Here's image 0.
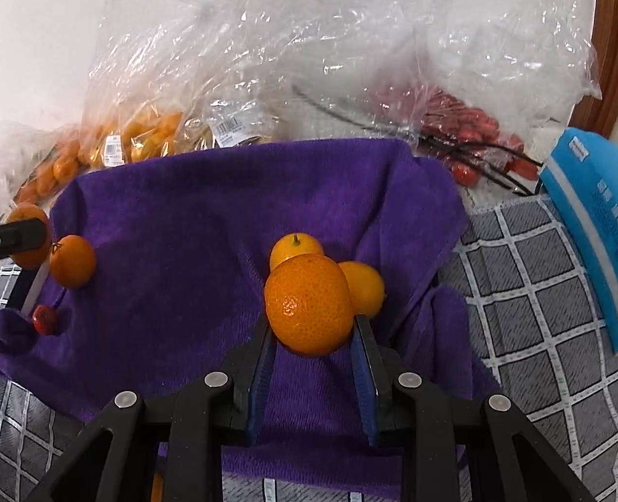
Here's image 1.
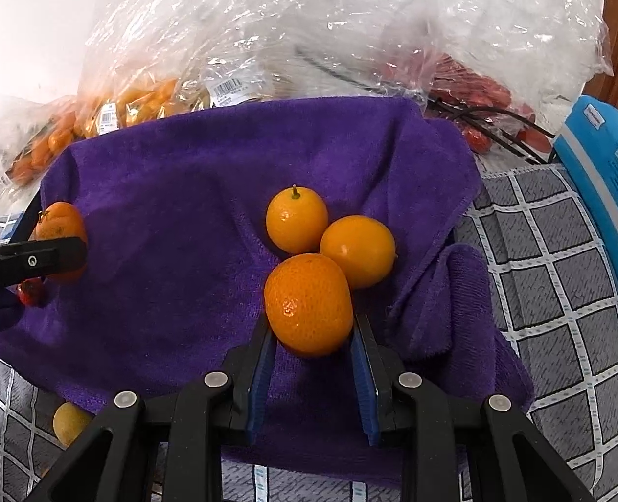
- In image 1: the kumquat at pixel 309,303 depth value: 0.100 metres
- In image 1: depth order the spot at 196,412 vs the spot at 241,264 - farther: The spot at 241,264
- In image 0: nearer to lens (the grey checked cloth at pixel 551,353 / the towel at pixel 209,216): The grey checked cloth
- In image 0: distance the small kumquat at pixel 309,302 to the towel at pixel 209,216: 0.149 metres
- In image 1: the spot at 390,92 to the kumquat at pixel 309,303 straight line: 0.176 metres
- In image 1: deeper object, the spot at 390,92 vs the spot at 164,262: The spot at 390,92
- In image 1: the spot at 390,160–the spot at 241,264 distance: 0.108 metres
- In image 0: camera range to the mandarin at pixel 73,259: 0.177 metres
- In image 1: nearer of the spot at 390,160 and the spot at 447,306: The spot at 447,306
